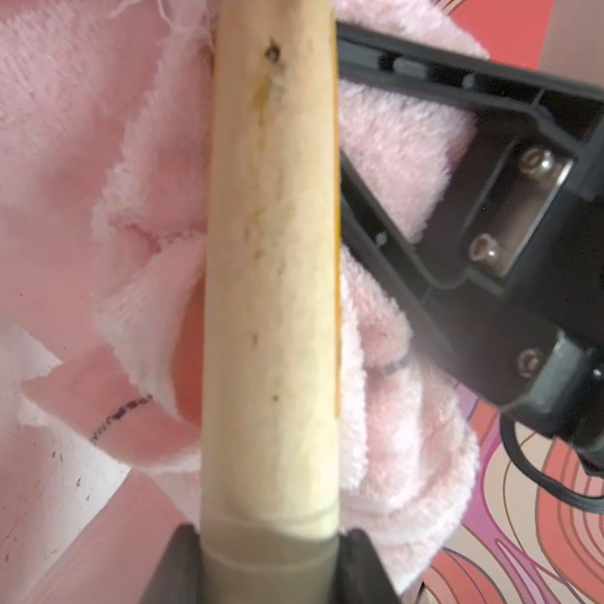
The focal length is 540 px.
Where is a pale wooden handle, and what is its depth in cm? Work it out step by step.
Location: (271, 279)
Edges: (203, 360), (338, 362)
Span in pixels = sqrt((338 - 203)^2 + (362 - 360)^2) = 135 px
Physical span: about 2.1 cm
Depth = focal length * physical span / span in pixels = 540 * 2.1 / 135 = 8.4 cm
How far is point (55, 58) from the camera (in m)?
0.111
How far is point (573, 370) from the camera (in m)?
0.110
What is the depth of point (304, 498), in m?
0.081
